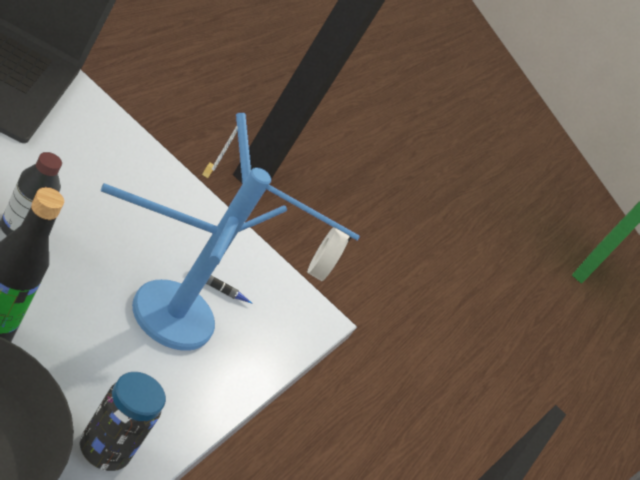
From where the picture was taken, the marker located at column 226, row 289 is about 147 cm away.
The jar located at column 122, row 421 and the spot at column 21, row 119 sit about 58 cm from each other.
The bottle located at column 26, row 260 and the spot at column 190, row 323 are 31 cm apart.
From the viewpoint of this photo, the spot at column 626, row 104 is 425 cm away.
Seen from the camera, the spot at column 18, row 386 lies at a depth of 118 cm.
